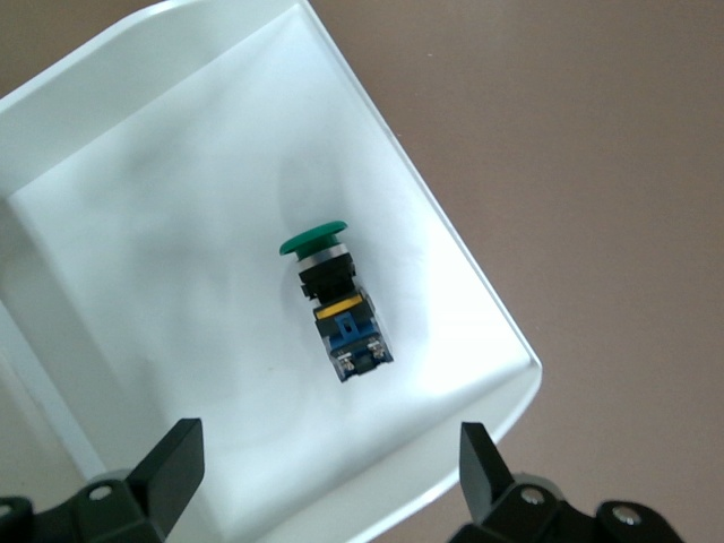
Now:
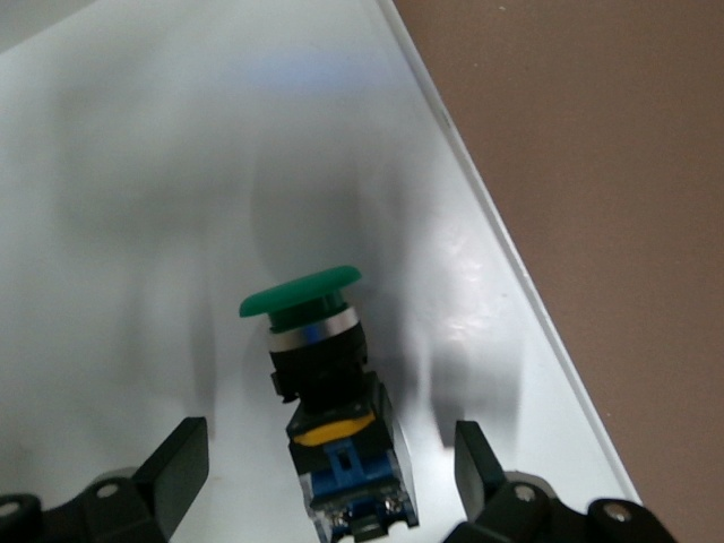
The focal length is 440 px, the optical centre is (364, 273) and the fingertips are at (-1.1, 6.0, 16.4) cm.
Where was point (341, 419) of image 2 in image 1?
[342, 300]
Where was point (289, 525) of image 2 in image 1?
[317, 382]
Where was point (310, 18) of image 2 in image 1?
[304, 82]
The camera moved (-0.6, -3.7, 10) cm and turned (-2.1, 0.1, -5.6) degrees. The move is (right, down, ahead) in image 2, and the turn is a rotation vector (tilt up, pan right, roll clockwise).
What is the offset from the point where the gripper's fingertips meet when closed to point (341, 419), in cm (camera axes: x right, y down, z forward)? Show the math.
Same point in image 1: (342, 300)
Lens distortion: small
Without the rotation = (342, 300) rotated by (2.1, -0.1, 5.6) degrees = (340, 282)
Shift in y = 282 - 419 = -137 px
Pixels from centre = 282 - 273 = 9 px
Depth = (focal length * move down - pixels from centre * move ahead) / shift = (440 * (-3.7) - 9 * 10) / (-137) = (-1628 - 90) / (-137) = -1718 / (-137) = 12.5 cm
Right of the camera = (x - centre x) * depth / focal length = (341 - 364) * 12.5 / 440 = -0.7 cm
Down from the camera = (y - centre y) * depth / focal length = (419 - 273) * 12.5 / 440 = 4.1 cm
From the fingertips = (right, down, depth) - fingertips = (-0.7, 4.1, 12.5) - (-1.1, 6.0, 16.4) = (0.4, -1.9, -3.9) cm
Between the fingers? no
